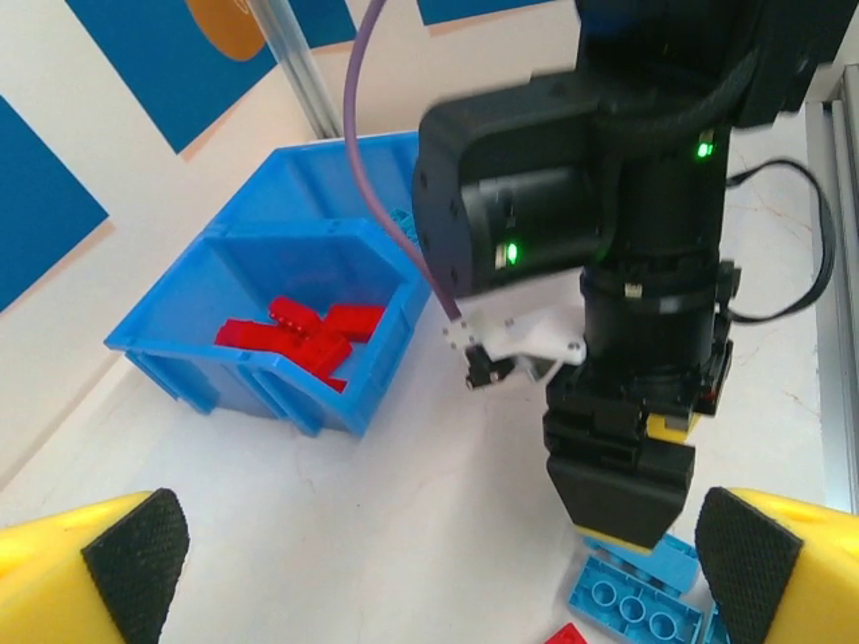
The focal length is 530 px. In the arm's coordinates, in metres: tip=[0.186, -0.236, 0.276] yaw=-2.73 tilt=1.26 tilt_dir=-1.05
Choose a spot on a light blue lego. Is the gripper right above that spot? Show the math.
Light blue lego: at (610, 596)
Where the gripper would land: below the image
Gap right in the image ≈ 0.021 m
Gap up in the image ≈ 0.061 m
Image right, in the arm's axes = (cos(yaw), sin(yaw)) = (cos(-2.73), sin(-2.73)) = (-0.916, -0.400)
Image up, in the arm's axes = (-sin(yaw), cos(yaw)) = (0.400, -0.916)
Move = gap right × image right + gap up × image up = 0.021 × (-0.916, -0.400) + 0.061 × (0.400, -0.916) = (0.005, -0.064) m
Goal = tip + move = (0.186, -0.236) + (0.005, -0.064) = (0.191, -0.300) m
Distance to move = √(0.005² + (-0.064)²) = 0.064 m
Lined up (within 0.02 m)? 0.064 ≥ 0.02, so no
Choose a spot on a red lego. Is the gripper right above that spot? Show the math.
Red lego: at (356, 321)
Where the gripper would land: below the image
Gap right in the image ≈ -0.157 m
Gap up in the image ≈ 0.325 m
Image right, in the arm's axes = (cos(yaw), sin(yaw)) = (cos(-2.73), sin(-2.73)) = (-0.916, -0.400)
Image up, in the arm's axes = (-sin(yaw), cos(yaw)) = (0.400, -0.916)
Move = gap right × image right + gap up × image up = -0.157 × (-0.916, -0.400) + 0.325 × (0.400, -0.916) = (0.274, -0.235) m
Goal = tip + move = (0.186, -0.236) + (0.274, -0.235) = (0.460, -0.471) m
Distance to move = √(0.274² + (-0.235)²) = 0.361 m
Lined up (within 0.02 m)? 0.361 ≥ 0.02, so no
